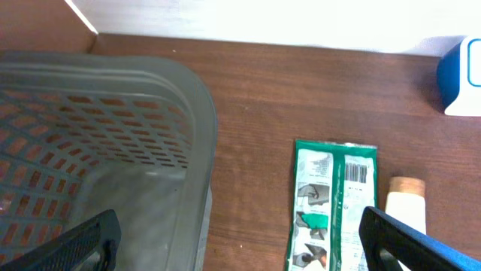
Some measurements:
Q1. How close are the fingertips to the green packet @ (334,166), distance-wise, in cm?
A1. I'd put it at 36.7cm.

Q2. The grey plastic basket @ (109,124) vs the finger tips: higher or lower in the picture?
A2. In the picture, the grey plastic basket @ (109,124) appears higher than the finger tips.

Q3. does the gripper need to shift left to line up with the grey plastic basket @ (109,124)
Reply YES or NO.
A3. YES

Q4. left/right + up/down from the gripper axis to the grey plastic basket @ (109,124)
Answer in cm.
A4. Go 15.6cm to the left and 4.2cm down.

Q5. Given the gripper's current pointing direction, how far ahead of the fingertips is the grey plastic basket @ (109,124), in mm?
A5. Close to 192mm.

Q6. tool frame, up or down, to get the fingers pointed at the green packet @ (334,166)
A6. Move down.

